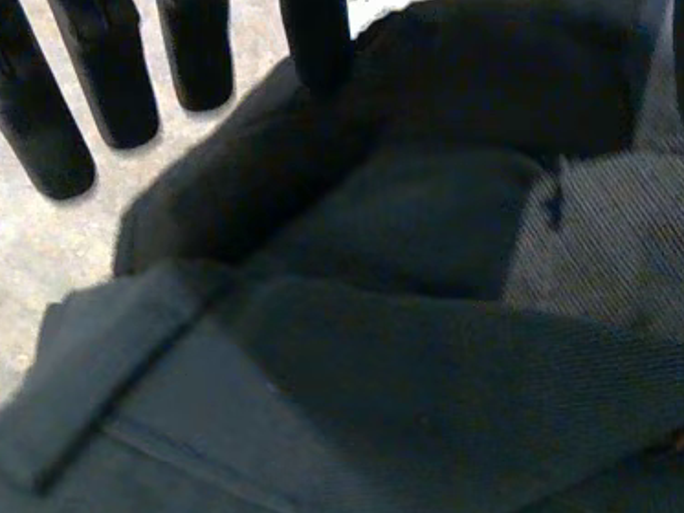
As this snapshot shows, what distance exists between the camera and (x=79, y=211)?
45.9 cm

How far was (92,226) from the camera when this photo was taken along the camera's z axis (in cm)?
46.2

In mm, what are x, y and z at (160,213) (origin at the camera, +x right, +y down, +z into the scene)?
(-46, -11, 184)

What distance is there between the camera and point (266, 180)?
172mm

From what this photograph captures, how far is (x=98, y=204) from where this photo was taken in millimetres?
462

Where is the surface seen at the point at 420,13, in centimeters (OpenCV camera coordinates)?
(1.7, -5.3, 16.3)

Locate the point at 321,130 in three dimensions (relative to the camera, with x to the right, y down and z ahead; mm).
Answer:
(-5, -29, 171)

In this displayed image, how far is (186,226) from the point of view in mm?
178

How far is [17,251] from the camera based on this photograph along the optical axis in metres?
0.449

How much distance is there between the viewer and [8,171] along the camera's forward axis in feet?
1.449

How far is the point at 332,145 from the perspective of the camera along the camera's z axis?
0.169 meters

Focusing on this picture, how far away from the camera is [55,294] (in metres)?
0.460
